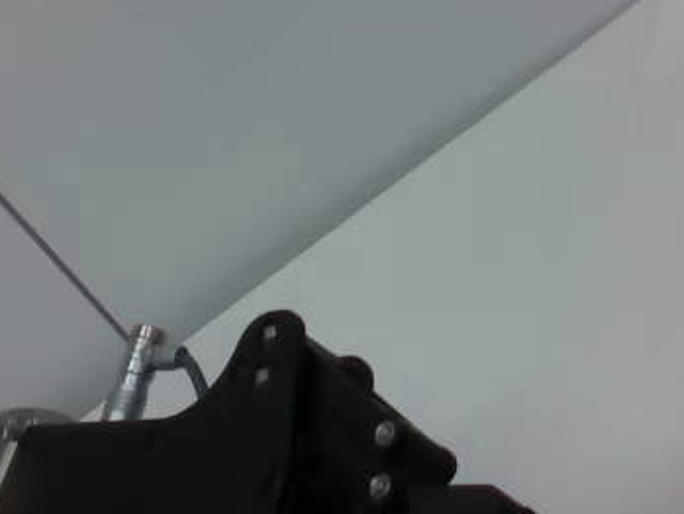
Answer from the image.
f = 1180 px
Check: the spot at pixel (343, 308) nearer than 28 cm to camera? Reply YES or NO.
NO
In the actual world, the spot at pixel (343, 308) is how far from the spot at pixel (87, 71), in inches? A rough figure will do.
8
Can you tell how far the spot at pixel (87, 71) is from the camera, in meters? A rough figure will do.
0.65
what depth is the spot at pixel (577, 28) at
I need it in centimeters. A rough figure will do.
74
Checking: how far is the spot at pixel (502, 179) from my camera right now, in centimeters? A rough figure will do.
65
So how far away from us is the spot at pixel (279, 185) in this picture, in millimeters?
718
